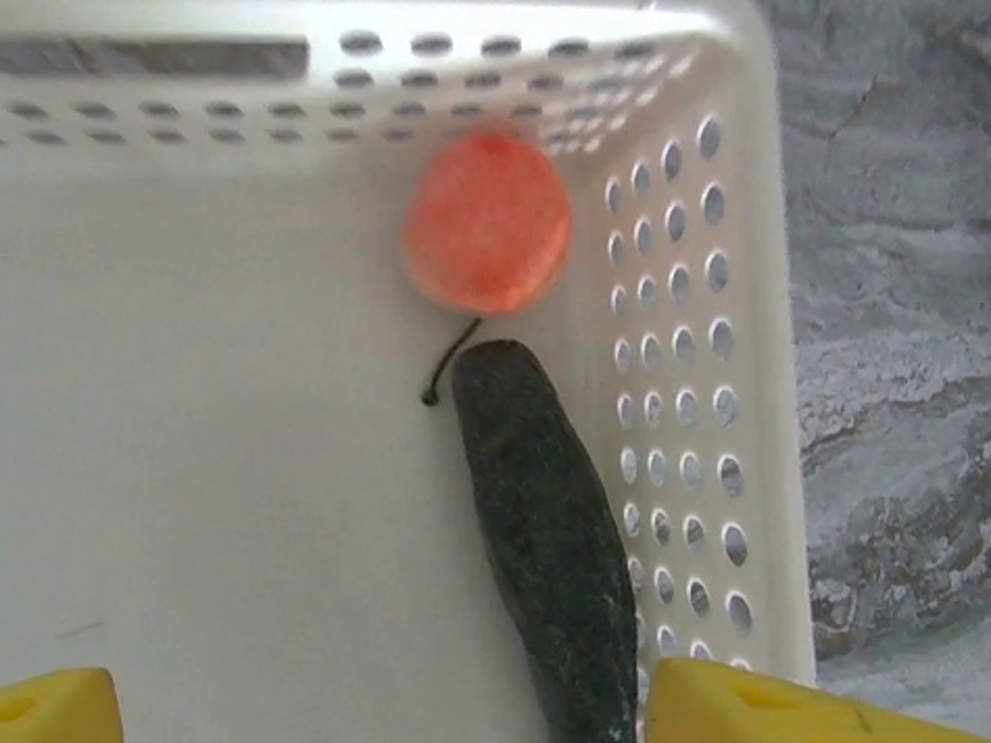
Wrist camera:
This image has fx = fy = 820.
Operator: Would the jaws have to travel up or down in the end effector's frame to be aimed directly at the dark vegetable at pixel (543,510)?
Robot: down
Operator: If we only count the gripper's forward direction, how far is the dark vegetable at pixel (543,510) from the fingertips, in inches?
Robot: 4.1
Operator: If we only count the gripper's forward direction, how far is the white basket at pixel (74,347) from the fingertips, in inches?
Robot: 5.4
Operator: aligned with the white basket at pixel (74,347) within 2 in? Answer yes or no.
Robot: no
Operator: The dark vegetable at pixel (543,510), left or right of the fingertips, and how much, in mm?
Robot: right: 41
